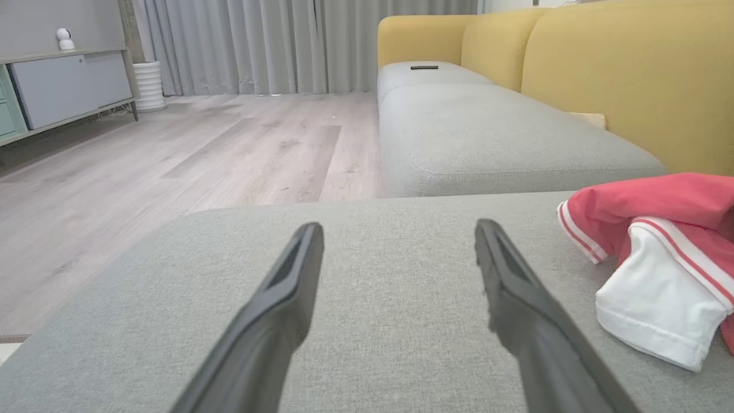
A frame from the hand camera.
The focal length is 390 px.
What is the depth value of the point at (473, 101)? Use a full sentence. The point at (473, 101) has a depth from the camera of 116.9 centimeters.
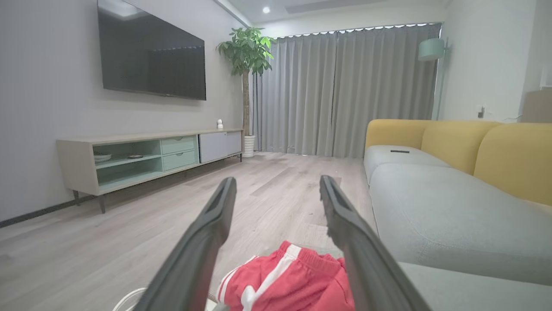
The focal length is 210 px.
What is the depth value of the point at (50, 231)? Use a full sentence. The point at (50, 231) has a depth from the camera of 119.0 centimeters.
